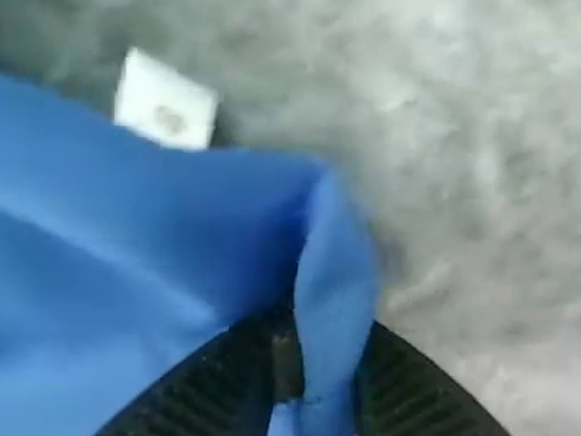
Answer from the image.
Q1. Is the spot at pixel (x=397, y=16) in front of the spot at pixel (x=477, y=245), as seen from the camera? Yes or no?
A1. Yes

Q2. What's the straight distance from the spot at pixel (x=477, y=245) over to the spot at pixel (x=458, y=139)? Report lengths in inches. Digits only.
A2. 0.8

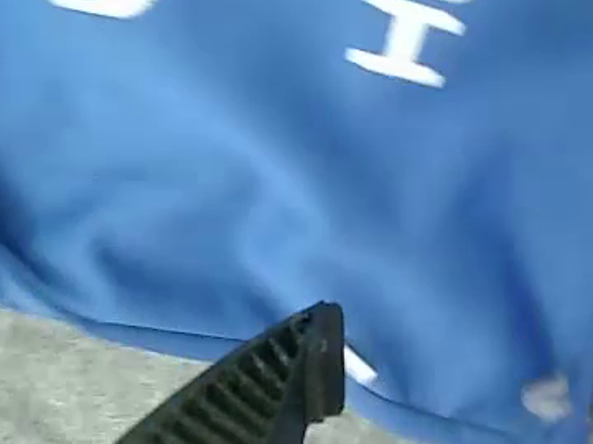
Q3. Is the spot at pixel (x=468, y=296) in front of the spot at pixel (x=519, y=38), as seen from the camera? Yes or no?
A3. No

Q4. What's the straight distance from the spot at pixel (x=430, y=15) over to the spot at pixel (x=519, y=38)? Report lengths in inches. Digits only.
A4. 0.9

